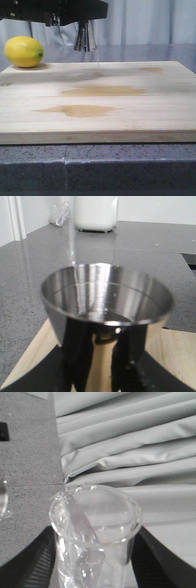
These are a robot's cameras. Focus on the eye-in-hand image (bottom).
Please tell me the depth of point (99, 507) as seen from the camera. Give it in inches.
5 in
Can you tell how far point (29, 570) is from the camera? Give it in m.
0.07 m
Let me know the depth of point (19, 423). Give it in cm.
44 cm
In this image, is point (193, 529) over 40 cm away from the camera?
yes
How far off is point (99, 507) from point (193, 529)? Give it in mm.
488 mm
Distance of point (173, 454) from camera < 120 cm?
yes
